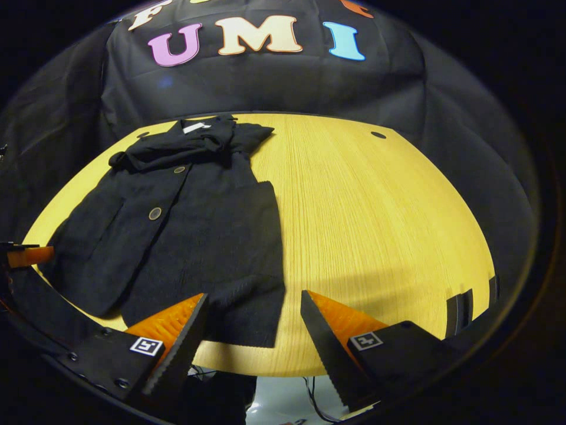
The range offset of point 143,167 beyond point 166,320 is 21.8cm.
The real-world distance between the desk at 377,218 and point 156,343 is approximately 28.3cm.
From the viewpoint of this photo, the desk at 377,218 is 25.4cm away.
As for point 168,323 and point 156,343, the farther away is point 168,323.
The direct distance between point 385,281 and point 216,308 works out to 17.4cm.
As for point 216,308 and point 394,137, the farther away is point 394,137.
Point 385,281 is at a depth of 17.8cm.
Point 394,137 and point 168,323 are 78.5cm apart.
